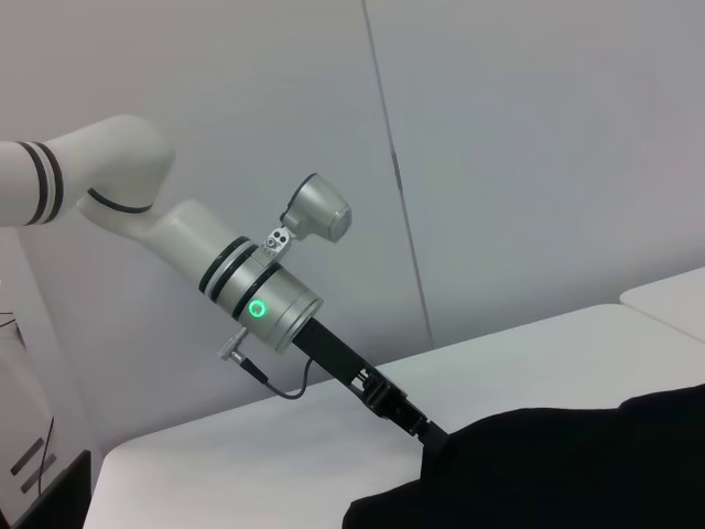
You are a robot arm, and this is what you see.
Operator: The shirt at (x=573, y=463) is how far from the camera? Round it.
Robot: 50 cm from the camera.
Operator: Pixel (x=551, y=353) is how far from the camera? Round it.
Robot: 69 cm from the camera.
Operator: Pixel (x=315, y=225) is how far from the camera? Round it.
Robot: 54 cm from the camera.
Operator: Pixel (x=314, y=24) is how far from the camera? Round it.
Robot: 70 cm from the camera.
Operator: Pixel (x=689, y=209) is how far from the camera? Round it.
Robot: 84 cm from the camera.
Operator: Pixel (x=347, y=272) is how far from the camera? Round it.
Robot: 79 cm from the camera.
